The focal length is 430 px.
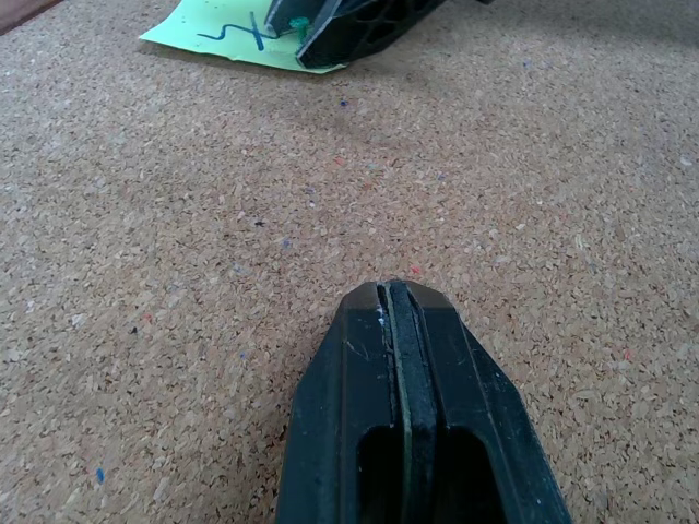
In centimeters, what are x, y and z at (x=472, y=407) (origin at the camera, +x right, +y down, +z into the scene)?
(1.7, 2.0, 6.0)

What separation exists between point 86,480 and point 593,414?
10.6 centimetres

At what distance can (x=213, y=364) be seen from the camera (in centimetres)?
9.6

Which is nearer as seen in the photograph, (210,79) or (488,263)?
(488,263)

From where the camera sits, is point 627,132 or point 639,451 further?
point 627,132

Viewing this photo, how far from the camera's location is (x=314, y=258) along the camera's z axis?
0.112m

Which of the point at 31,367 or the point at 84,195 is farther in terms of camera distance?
the point at 84,195

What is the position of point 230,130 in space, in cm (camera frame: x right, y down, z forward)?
(-3.8, -4.3, 13.6)

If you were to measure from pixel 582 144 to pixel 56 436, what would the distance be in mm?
166

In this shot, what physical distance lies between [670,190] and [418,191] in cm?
8.0

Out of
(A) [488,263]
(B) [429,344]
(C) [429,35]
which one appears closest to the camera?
(B) [429,344]

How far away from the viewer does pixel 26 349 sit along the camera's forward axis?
3.75 inches

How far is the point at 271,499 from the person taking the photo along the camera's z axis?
82mm

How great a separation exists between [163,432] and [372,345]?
0.164 ft

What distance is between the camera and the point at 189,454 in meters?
0.086

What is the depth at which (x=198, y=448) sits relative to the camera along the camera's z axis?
0.086 metres

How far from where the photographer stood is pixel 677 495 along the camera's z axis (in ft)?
0.286

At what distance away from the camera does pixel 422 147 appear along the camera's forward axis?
0.137 metres

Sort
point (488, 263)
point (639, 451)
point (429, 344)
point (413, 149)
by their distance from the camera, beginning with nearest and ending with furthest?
1. point (429, 344)
2. point (639, 451)
3. point (488, 263)
4. point (413, 149)

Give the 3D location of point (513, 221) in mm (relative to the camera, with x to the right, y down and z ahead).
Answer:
(47, -13, 123)

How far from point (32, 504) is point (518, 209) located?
0.133 m

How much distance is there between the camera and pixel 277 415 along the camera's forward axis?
90 mm

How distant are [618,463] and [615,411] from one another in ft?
0.036
